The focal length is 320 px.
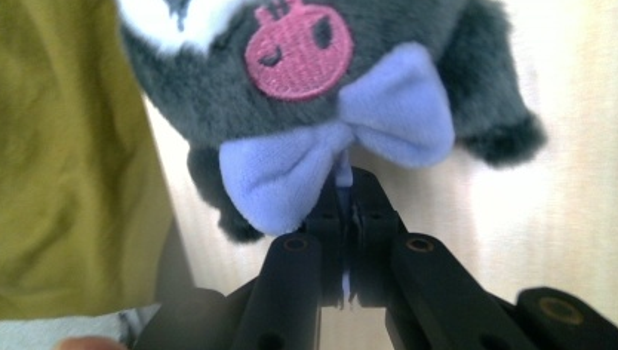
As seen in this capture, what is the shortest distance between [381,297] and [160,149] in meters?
0.093

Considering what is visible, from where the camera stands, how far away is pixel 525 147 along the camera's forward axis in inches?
3.66

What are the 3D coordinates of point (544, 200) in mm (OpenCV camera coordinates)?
(71, 8, 96)

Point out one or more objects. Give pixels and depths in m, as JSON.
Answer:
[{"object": "yellow cloth", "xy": [62, 144], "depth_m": 0.181}, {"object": "lavender bow", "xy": [399, 107], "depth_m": 0.063}]

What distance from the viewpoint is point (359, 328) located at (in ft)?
0.386

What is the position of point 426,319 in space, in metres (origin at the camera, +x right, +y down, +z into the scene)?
(0.020, 0.024, 0.054)

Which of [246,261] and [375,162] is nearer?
[375,162]

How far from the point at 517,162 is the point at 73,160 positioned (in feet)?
0.692

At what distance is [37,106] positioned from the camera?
176mm

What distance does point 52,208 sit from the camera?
0.191m

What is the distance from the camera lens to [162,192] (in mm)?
199

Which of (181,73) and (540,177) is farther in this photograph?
(540,177)

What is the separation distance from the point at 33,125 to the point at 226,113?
181 mm

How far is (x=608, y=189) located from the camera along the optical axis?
0.090 m

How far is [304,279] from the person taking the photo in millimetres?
60

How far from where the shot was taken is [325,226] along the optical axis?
77 mm

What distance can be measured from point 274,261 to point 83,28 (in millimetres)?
171

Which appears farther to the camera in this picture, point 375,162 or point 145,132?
point 145,132
